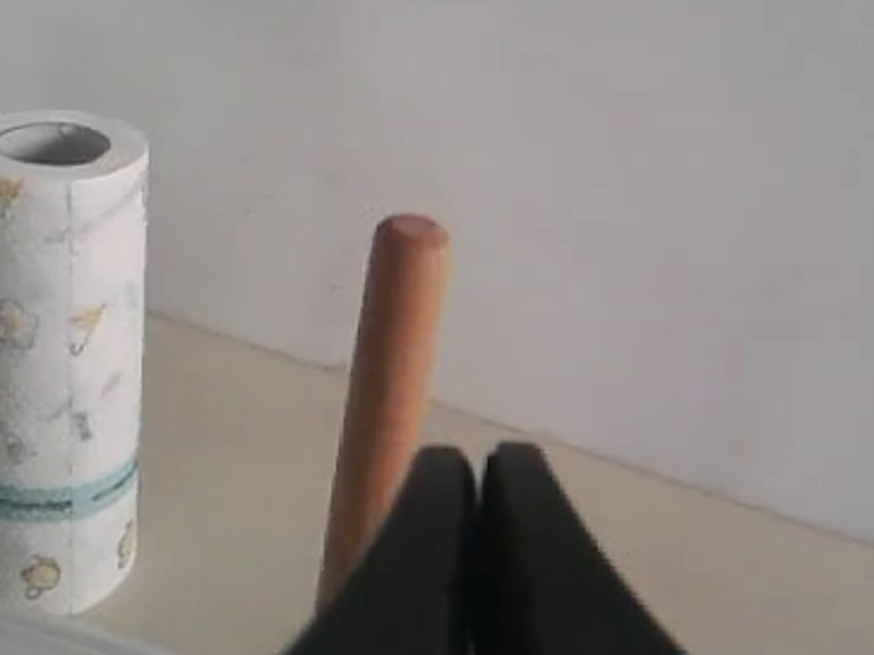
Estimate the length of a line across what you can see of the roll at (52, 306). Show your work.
Physical span ≈ 25.6 cm
Opposite edges: (52, 111), (52, 613)
Apparent span = 613 - 111 = 502 px
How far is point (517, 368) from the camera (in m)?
0.791
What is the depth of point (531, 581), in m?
0.089
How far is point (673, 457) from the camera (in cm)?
77.9
